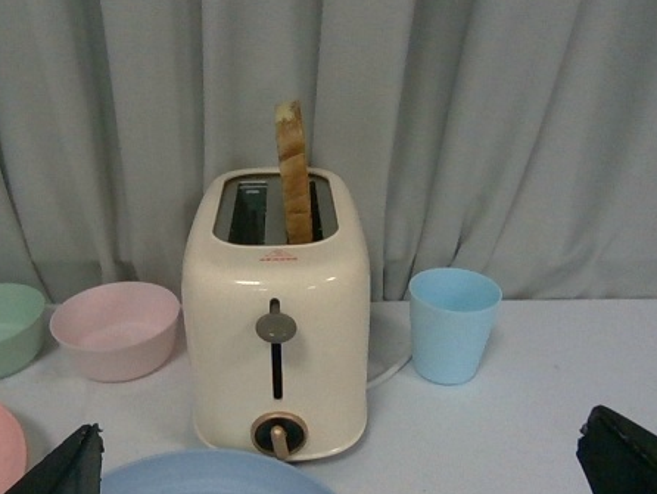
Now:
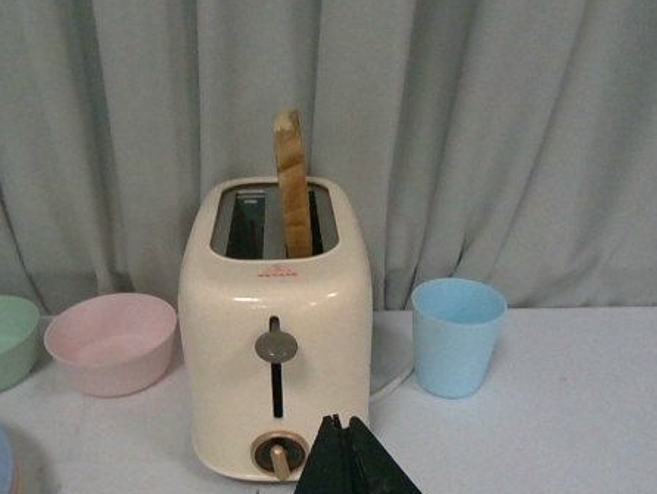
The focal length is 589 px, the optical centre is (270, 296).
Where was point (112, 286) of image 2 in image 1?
[116, 275]
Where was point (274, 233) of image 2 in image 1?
[275, 222]
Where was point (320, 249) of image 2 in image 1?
[320, 236]
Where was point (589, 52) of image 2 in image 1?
[584, 47]
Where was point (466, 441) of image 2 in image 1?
[461, 426]
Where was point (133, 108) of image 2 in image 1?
[138, 99]
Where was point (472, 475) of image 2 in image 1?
[466, 458]
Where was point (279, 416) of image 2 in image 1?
[278, 397]
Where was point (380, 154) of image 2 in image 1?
[379, 145]
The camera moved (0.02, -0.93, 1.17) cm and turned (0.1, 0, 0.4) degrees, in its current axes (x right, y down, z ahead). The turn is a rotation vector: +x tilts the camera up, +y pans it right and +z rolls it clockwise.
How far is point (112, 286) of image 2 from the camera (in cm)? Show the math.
Match in image 1: (116, 275)
Lens distortion: small
Without the rotation = (116, 275) rotated by (-0.1, 0, -0.4) degrees = (116, 277)
Parallax in y = 277 − 286 = -9 px, too small to triangulate
Depth ≈ 58.6 cm
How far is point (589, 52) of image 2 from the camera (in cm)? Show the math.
Match in image 1: (584, 47)
Lens distortion: small
Without the rotation = (584, 47) rotated by (-0.1, 0, -0.4) degrees = (582, 46)
Parallax in x = 582 − 589 = -7 px, too small to triangulate
Depth ≈ 45.8 cm
